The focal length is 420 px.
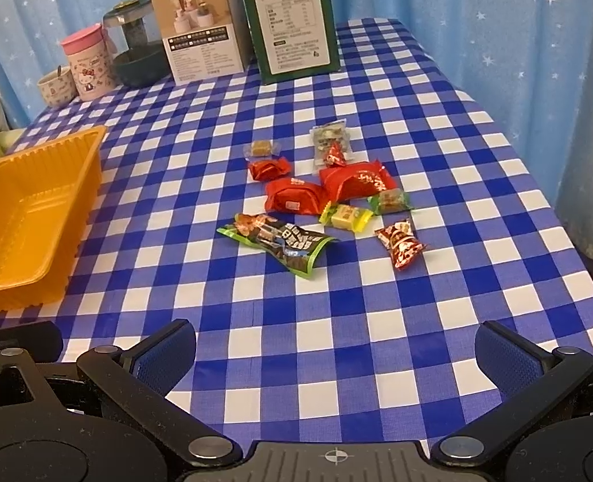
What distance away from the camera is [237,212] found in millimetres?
447

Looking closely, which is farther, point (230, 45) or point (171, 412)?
point (230, 45)

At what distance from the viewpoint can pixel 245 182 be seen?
48.2cm

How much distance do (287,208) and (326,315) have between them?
129 mm

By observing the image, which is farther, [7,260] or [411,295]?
[7,260]

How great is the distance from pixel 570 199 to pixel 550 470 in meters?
1.30

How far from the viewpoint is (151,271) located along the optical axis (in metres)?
0.41

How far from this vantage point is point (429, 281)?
0.34 metres

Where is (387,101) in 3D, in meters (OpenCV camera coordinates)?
(0.120, -0.186, 0.544)

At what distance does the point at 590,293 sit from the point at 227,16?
2.128 feet

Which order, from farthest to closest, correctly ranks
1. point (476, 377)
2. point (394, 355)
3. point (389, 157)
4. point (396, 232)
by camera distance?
point (389, 157)
point (396, 232)
point (394, 355)
point (476, 377)

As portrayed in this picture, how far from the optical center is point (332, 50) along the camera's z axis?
0.61m

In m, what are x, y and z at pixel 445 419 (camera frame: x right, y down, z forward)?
(0.097, 0.120, 0.257)

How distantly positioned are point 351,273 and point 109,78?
701 mm

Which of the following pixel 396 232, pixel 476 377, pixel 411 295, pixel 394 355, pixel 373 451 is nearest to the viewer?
pixel 373 451

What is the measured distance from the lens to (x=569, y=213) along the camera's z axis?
1114 mm

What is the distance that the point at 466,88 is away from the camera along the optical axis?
920 mm

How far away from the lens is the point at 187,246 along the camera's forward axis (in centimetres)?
42.6

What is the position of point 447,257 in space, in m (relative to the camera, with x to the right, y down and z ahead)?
(0.128, 0.015, 0.353)

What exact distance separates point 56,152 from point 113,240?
19.4 cm

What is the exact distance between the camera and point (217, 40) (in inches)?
26.27

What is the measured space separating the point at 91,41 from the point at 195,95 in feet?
0.95

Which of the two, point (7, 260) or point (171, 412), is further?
point (7, 260)
